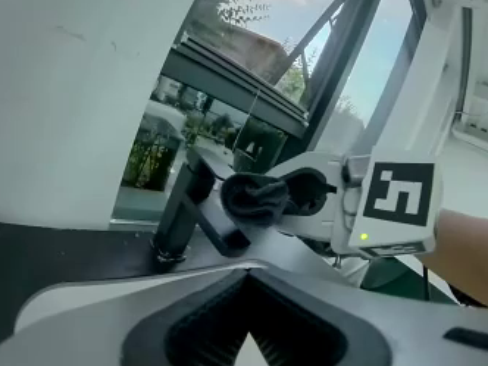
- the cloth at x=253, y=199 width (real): 2.6 inches
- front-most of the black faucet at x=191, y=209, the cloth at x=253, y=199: The cloth
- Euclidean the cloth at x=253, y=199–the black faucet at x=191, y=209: 4.6 inches
